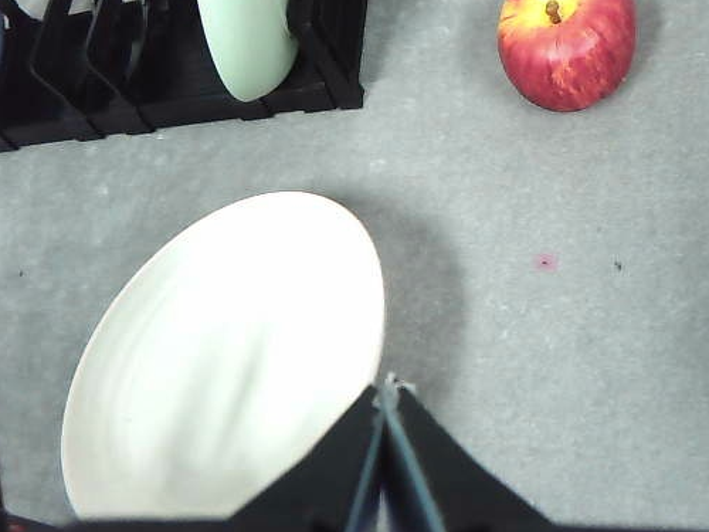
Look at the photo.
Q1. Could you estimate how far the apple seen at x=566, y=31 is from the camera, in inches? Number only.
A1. 12.4

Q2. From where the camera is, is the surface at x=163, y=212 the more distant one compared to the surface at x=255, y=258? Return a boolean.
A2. True

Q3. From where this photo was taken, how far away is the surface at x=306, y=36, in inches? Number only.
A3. 14.4

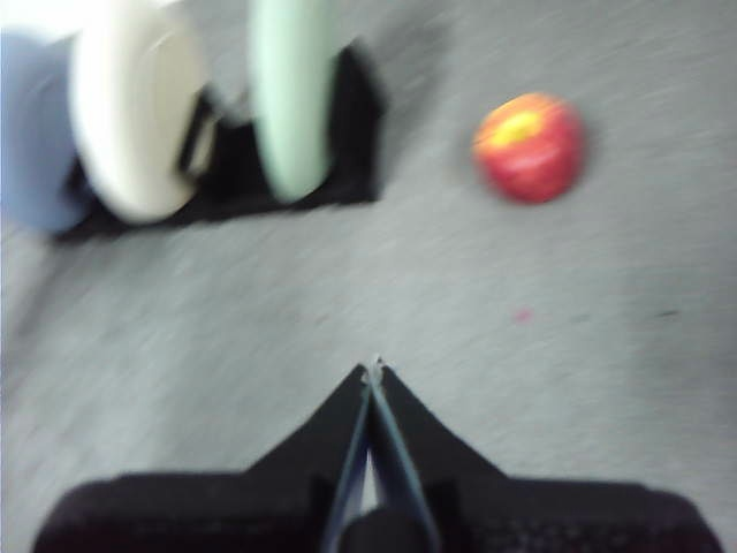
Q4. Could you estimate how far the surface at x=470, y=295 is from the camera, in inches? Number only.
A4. 15.3

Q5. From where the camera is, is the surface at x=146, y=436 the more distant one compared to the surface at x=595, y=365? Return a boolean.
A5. True

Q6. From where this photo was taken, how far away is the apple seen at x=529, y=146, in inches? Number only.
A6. 14.0

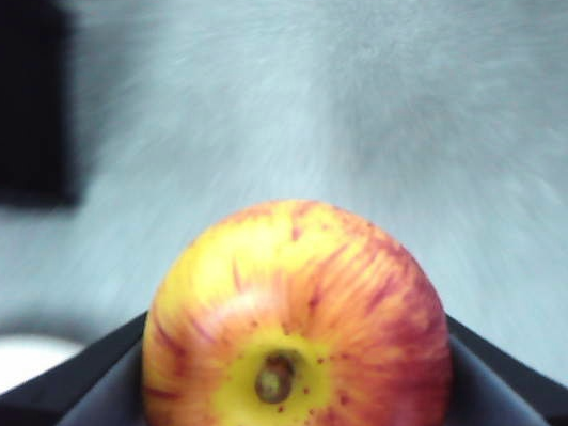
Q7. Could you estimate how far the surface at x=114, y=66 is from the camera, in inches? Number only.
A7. 11.1

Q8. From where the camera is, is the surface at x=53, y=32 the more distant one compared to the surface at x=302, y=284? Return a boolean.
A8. True

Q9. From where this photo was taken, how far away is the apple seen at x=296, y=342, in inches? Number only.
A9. 3.4

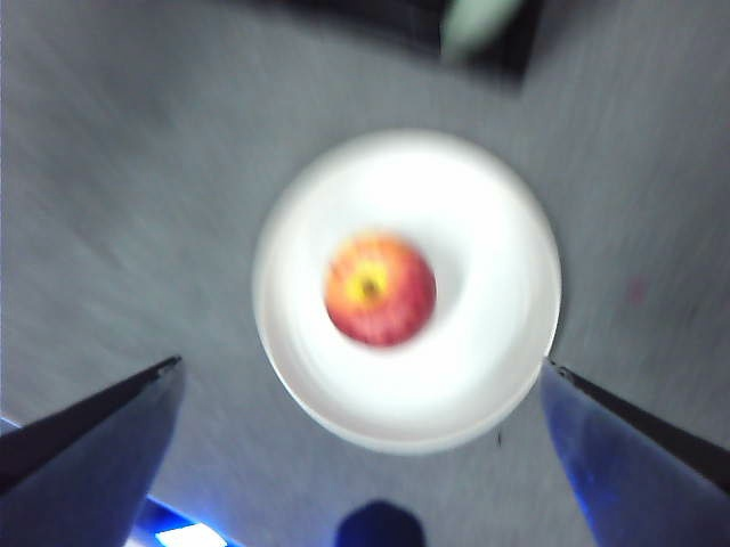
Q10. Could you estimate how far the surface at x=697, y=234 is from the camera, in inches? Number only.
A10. 13.9

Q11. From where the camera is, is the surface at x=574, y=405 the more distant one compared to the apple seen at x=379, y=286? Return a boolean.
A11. False

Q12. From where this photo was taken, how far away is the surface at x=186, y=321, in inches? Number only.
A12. 15.0

